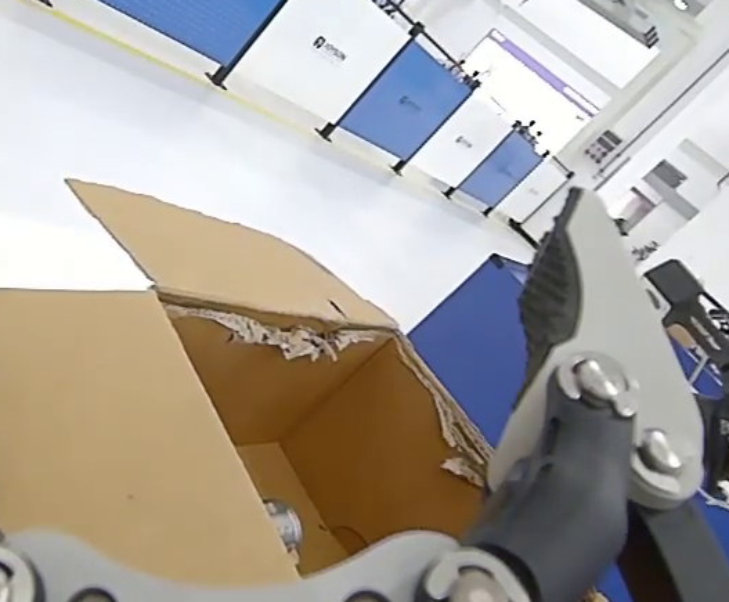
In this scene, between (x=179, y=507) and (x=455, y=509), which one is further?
(x=455, y=509)

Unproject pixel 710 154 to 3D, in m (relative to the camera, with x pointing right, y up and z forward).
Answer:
(5.133, 2.209, 10.669)

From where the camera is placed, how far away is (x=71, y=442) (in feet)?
0.779

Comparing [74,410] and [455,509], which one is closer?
[74,410]

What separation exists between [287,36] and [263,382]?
13.083 ft

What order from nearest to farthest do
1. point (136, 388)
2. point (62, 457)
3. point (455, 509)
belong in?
point (62, 457) < point (136, 388) < point (455, 509)

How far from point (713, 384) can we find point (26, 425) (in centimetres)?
51.1

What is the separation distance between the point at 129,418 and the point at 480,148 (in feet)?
23.180

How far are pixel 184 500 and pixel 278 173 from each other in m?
3.442

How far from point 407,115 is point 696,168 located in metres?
6.781

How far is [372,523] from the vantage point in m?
0.602

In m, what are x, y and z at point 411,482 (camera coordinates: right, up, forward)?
(0.035, -0.143, 0.589)

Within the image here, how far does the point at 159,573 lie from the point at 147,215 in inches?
9.43

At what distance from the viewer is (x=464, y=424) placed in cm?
58.0

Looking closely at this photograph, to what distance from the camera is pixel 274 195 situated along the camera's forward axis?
3.265 m

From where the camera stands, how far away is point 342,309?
0.527 meters

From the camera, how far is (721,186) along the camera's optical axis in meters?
10.857

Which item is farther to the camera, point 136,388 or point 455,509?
point 455,509

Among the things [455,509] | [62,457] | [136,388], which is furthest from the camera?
[455,509]

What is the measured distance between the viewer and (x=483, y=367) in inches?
54.56

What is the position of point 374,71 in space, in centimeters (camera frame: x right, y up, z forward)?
(10.5, 173.4, 498.0)

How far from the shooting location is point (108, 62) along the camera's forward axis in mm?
2851

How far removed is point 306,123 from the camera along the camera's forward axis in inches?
195.83
